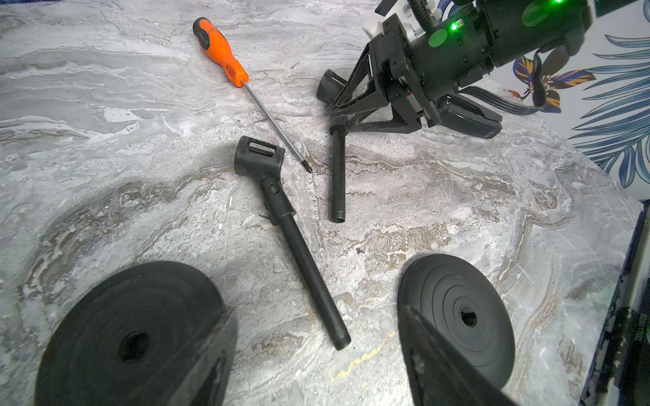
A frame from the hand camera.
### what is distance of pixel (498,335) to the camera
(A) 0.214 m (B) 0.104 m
A

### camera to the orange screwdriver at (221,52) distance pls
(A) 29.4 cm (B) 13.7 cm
A

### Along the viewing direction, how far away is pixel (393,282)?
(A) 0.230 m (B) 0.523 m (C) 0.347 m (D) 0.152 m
A

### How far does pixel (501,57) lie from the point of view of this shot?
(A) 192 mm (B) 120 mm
A

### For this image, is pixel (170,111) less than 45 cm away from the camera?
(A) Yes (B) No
A

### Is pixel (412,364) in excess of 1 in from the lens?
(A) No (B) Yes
B

